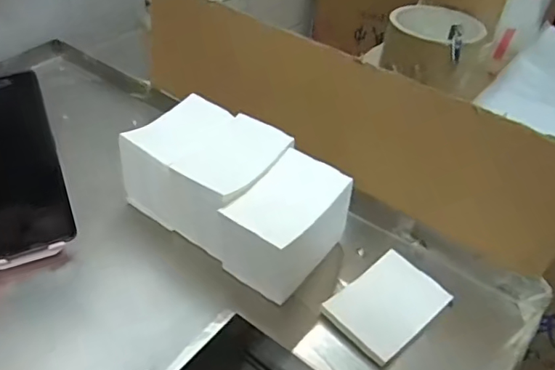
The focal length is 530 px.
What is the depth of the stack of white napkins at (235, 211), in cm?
50.3
